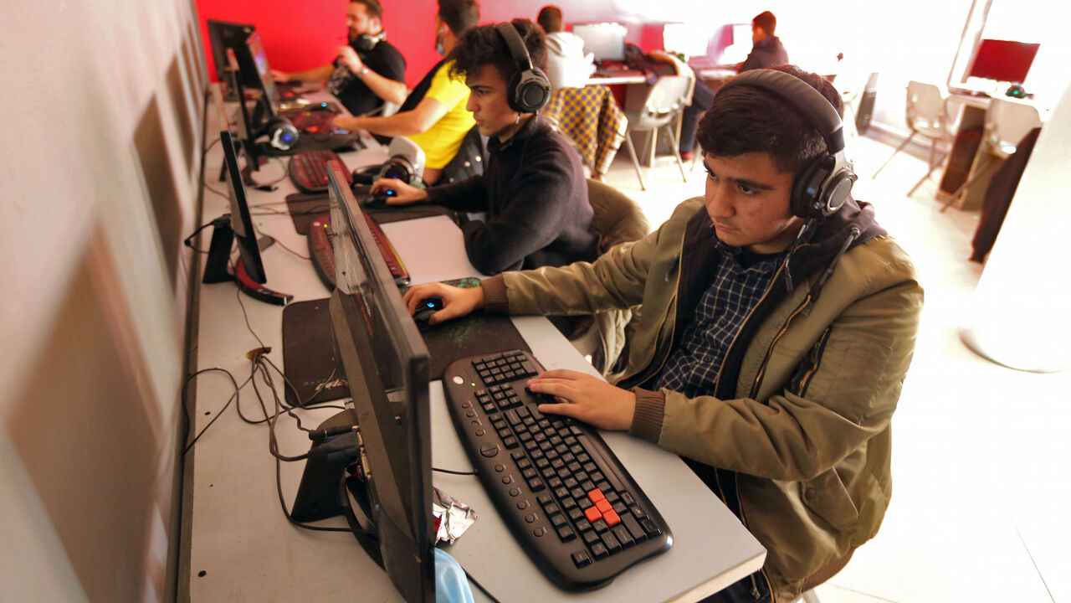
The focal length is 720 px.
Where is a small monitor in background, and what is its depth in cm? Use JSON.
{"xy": [236, 229], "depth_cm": 140.0}
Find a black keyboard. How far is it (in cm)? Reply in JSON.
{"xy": [550, 474], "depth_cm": 94.2}
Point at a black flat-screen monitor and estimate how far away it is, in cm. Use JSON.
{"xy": [383, 399], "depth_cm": 71.6}
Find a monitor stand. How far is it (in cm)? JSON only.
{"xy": [336, 483], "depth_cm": 91.8}
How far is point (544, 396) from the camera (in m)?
1.073
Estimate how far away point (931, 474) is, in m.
2.026
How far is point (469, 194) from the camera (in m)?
2.005
